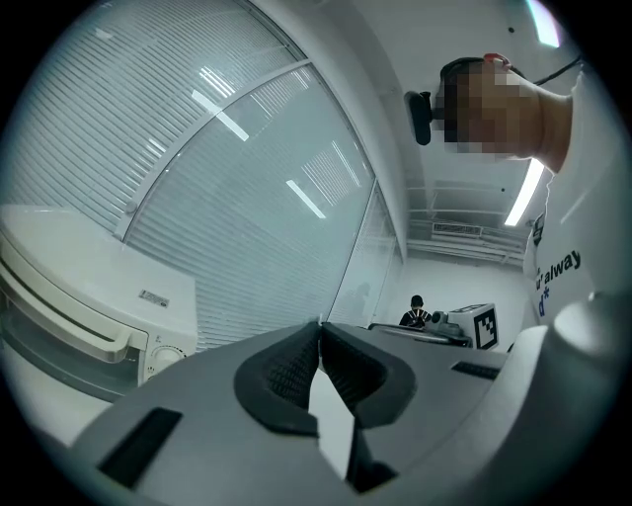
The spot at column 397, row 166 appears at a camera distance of 2049 millimetres.
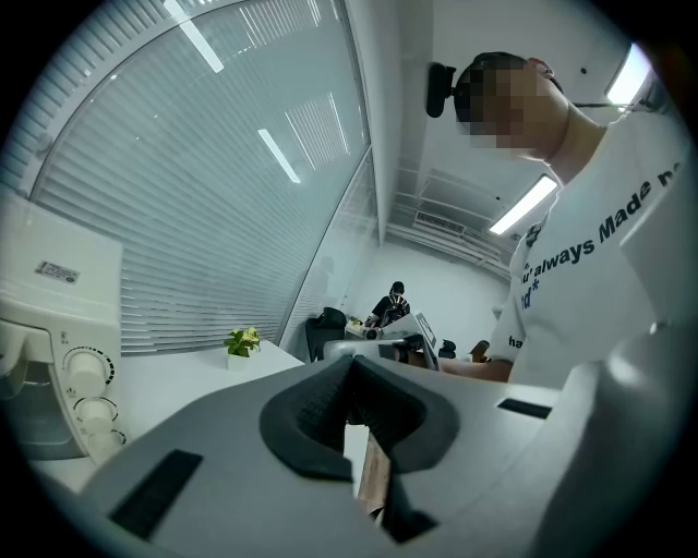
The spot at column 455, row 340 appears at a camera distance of 2975 millimetres.
